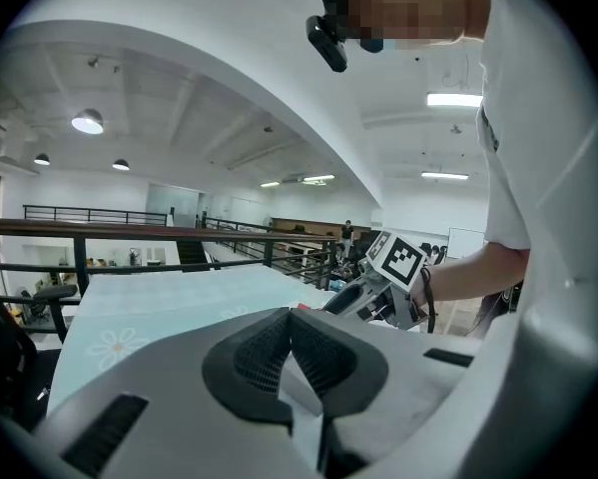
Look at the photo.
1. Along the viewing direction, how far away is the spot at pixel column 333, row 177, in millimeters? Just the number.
4665
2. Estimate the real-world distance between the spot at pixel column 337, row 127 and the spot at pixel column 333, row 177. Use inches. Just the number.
113.3
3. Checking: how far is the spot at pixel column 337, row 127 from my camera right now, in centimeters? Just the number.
187.1
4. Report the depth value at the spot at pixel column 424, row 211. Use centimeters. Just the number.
402.4
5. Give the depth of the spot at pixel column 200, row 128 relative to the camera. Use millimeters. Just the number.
3191
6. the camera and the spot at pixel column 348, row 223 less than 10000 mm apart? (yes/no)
Yes
